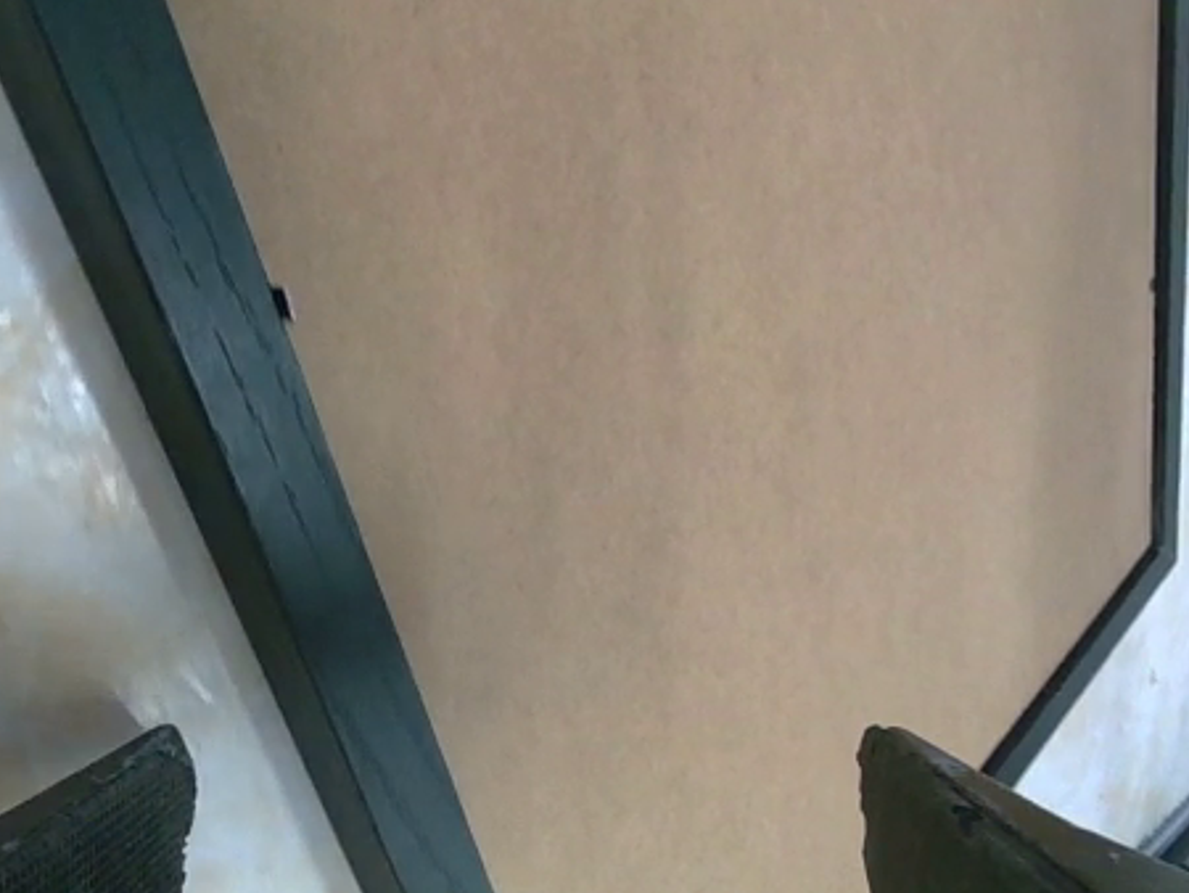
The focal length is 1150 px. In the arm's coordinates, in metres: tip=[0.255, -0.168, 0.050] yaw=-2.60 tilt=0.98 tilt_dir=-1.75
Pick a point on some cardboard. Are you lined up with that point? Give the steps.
Cardboard: at (706, 233)
Where the gripper would land if it went straight down: (414, 722)
Offset right in the image ≈ 0.066 m
Offset up in the image ≈ 0.073 m
Image right, in the arm's axes = (cos(yaw), sin(yaw)) = (cos(-2.60), sin(-2.60)) = (-0.857, -0.516)
Image up, in the arm's axes = (-sin(yaw), cos(yaw)) = (0.516, -0.857)
Move = offset right × image right + offset up × image up = 0.066 × (-0.857, -0.516) + 0.073 × (0.516, -0.857) = (-0.019, -0.097) m
Goal = tip + move = (0.255, -0.168) + (-0.019, -0.097) = (0.236, -0.265) m
Length of the move = √((-0.019)² + (-0.097)²) = 0.099 m
Lined up (within 0.02 m)? 0.099 ≥ 0.02, so no
